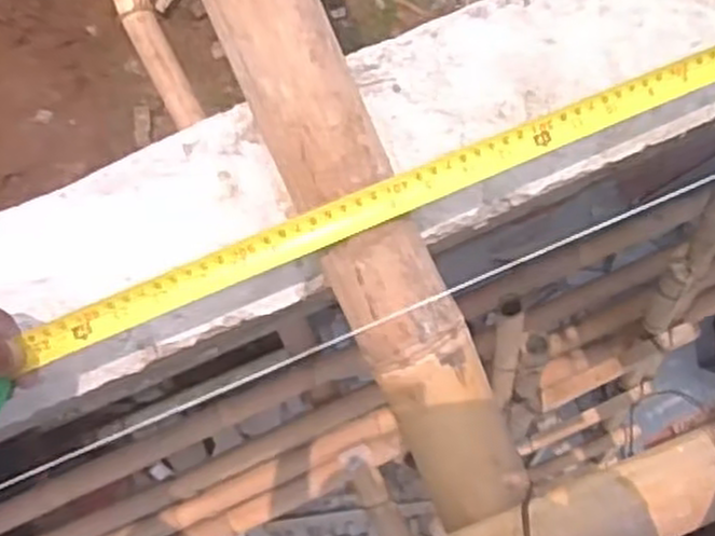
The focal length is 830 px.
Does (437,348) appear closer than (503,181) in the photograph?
Yes

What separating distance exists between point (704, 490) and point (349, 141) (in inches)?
11.80

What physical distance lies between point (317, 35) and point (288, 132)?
0.061 m

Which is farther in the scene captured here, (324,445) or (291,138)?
(324,445)

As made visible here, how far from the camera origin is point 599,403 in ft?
7.098

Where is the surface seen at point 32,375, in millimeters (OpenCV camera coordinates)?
(-195, 66, 515)

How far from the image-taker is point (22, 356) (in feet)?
1.635

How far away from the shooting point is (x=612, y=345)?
1.939 meters

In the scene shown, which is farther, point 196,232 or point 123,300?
point 196,232

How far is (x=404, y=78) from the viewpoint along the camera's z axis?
56.9 cm

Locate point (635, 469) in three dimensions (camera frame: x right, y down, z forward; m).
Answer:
(0.170, 0.123, 0.488)

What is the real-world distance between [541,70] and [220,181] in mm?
232

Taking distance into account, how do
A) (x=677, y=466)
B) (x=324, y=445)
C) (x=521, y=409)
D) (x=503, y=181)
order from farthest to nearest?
(x=324, y=445) → (x=521, y=409) → (x=503, y=181) → (x=677, y=466)

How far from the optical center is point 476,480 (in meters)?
0.525

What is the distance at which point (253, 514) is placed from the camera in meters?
1.974

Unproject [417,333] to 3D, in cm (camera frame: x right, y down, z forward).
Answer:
(3.8, 4.1, 50.7)

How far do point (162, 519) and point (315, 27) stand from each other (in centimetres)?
169.5

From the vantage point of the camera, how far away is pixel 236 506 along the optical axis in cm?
199.4

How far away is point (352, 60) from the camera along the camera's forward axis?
556 millimetres

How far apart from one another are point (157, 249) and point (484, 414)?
0.801ft

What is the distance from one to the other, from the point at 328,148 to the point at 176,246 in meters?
0.135

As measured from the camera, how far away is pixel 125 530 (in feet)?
6.676

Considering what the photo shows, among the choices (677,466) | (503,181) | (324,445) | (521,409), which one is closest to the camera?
(677,466)
